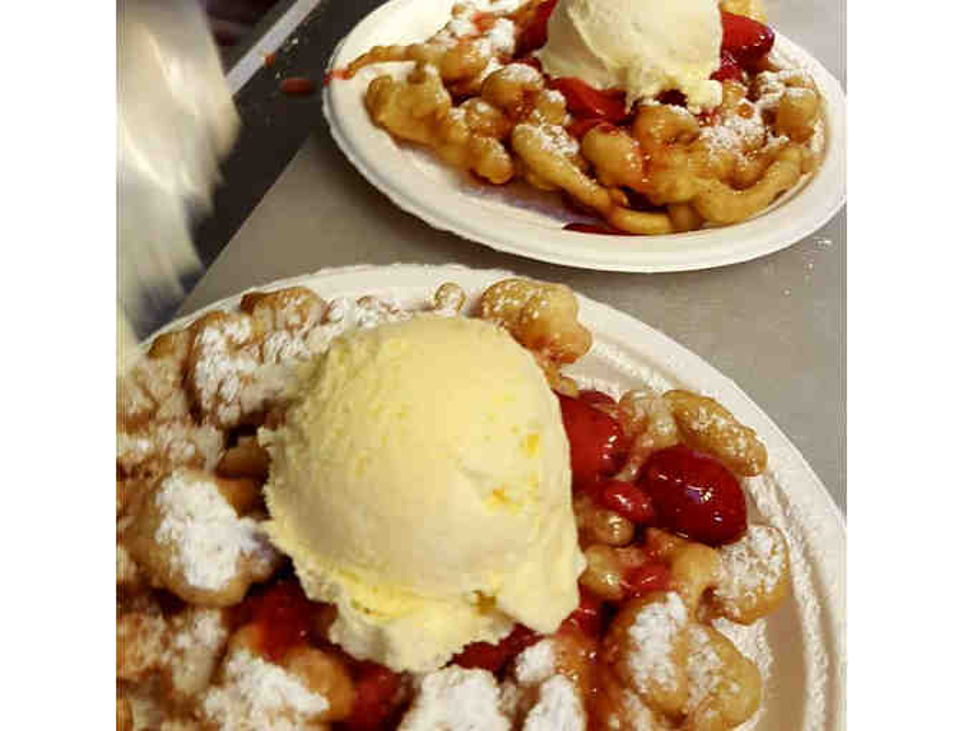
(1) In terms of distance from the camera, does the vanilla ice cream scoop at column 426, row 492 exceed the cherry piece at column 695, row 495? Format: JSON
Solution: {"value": false}
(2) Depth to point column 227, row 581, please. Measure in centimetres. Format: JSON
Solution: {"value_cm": 29.0}
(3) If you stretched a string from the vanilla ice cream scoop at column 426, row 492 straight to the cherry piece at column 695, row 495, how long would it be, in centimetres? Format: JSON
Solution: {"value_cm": 7.5}
